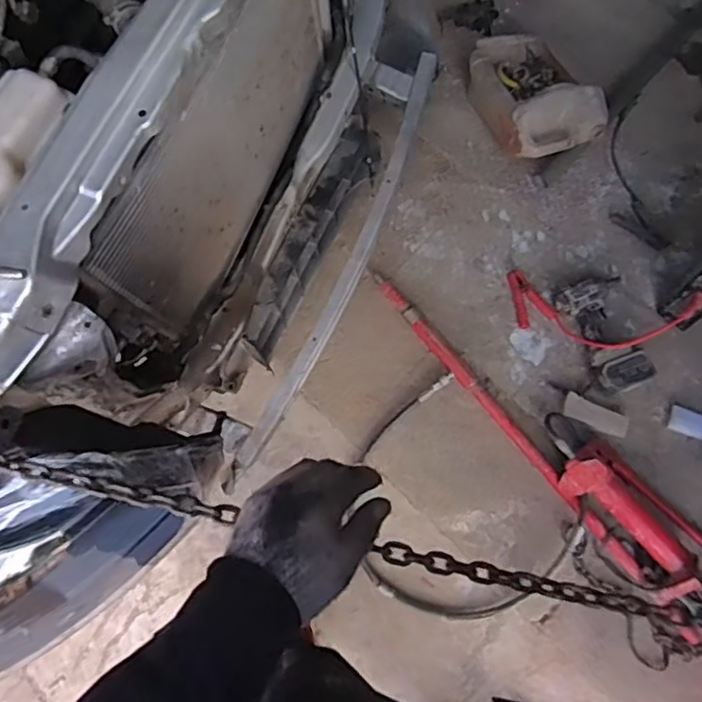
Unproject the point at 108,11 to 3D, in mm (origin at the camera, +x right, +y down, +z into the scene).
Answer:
(-280, -391, 679)

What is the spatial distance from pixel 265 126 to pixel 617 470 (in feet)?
3.22

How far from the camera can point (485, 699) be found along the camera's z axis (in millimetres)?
1301

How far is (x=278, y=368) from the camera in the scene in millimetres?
1367

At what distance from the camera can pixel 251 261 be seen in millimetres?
1035

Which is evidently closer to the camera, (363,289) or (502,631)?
(502,631)

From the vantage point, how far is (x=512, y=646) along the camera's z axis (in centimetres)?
132.3

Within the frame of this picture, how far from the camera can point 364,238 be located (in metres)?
1.21

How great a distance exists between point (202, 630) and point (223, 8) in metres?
0.61

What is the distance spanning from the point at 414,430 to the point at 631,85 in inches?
44.35

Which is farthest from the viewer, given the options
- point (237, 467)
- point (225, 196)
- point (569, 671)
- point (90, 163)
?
point (569, 671)

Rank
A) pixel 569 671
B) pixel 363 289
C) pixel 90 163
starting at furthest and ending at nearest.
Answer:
pixel 363 289, pixel 569 671, pixel 90 163

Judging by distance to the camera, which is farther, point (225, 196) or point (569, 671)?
point (569, 671)

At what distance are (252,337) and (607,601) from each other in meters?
0.71

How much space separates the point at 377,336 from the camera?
1461 millimetres

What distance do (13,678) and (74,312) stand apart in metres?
1.25

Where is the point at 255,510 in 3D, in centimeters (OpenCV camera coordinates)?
(-7.8, 12.5, 52.7)

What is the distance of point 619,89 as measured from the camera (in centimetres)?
168.1

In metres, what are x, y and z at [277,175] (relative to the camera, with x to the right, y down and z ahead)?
(-0.130, -0.311, 1.071)

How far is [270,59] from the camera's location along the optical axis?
886 millimetres

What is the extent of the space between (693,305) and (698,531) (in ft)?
1.50

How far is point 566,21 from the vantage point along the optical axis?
1744mm

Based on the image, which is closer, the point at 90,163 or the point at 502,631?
the point at 90,163
